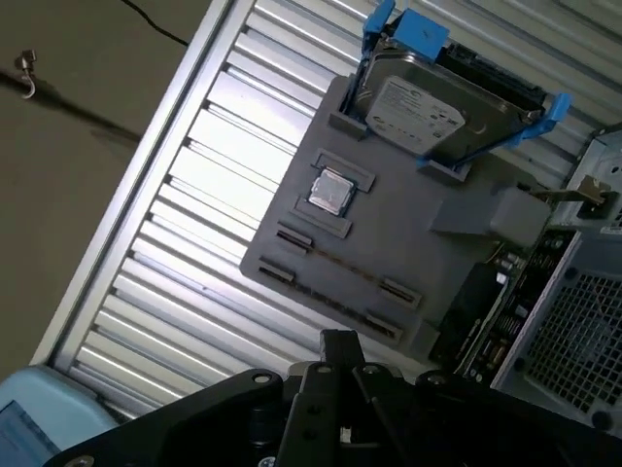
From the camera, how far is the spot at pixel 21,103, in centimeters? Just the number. 109.6
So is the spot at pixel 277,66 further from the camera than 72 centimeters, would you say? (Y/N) N
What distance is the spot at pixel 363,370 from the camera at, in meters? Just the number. 0.118
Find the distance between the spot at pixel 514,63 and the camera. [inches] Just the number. 14.2
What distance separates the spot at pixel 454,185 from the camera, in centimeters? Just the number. 34.4
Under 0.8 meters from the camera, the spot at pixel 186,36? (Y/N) N
